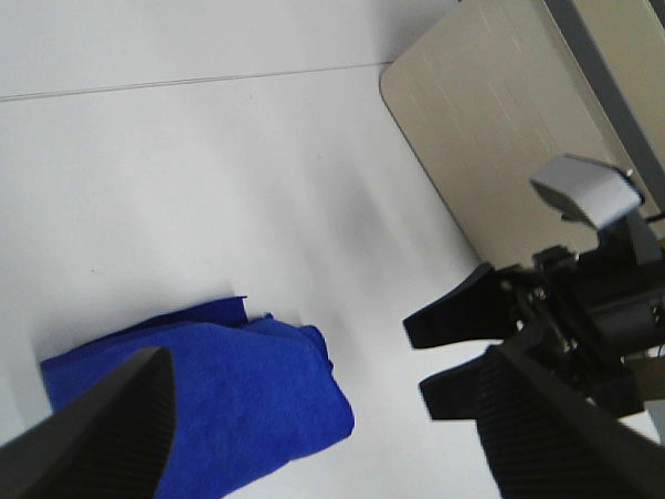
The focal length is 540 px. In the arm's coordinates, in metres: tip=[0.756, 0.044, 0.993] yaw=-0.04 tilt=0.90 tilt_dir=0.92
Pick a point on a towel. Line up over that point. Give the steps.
Towel: at (260, 401)
Spot straight below the gripper: (51, 412)
Offset right in the image ≈ 0.111 m
Offset up in the image ≈ 0.008 m
Image right, in the arm's axes = (cos(yaw), sin(yaw)) = (cos(-0.04), sin(-0.04)) = (0.999, -0.040)
Image up, in the arm's axes = (-sin(yaw), cos(yaw)) = (0.040, 0.999)
Move = offset right × image right + offset up × image up = 0.111 × (0.999, -0.040) + 0.008 × (0.040, 0.999) = (0.111, 0.004) m
Target = tip + move = (0.756, 0.044) + (0.111, 0.004) = (0.867, 0.048) m
Length of the move = √(0.111² + 0.004²) = 0.111 m
Already lined up (within 0.02 m)? 0.111 ≥ 0.02, so no
